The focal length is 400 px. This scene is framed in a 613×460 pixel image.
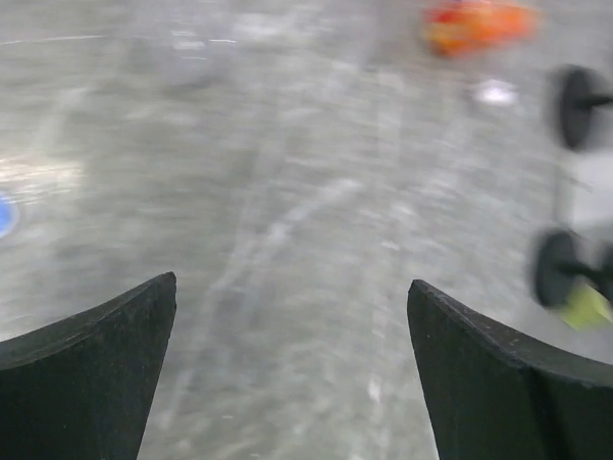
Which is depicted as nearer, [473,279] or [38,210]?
[38,210]

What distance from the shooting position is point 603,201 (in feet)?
1.67

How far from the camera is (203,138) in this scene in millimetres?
291

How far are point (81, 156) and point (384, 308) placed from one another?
0.28 m

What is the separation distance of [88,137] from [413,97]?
294 millimetres

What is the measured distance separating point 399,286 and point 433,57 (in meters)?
0.24

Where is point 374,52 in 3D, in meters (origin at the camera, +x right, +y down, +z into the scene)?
(0.064, -0.165, 0.373)

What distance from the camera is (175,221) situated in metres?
0.28

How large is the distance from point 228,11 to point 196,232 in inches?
6.54

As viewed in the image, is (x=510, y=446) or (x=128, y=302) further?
(x=128, y=302)

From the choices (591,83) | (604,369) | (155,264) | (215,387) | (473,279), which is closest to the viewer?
(604,369)

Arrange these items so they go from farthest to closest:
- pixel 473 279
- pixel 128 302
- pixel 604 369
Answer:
pixel 473 279
pixel 128 302
pixel 604 369

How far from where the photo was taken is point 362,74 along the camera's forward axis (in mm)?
365

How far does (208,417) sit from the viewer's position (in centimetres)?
29.6

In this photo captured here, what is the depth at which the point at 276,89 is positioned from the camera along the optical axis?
12.64 inches

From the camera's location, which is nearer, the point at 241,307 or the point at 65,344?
the point at 65,344

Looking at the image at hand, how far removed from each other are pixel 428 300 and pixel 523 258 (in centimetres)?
45.1

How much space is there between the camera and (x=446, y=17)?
37.0cm

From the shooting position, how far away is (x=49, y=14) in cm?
24.2

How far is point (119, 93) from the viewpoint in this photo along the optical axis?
0.860ft

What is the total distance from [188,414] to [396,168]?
27.9 centimetres

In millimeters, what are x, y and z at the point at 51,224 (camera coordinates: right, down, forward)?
(-157, -3, 243)

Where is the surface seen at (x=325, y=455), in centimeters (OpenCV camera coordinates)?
(1.7, 20.3, 35.2)
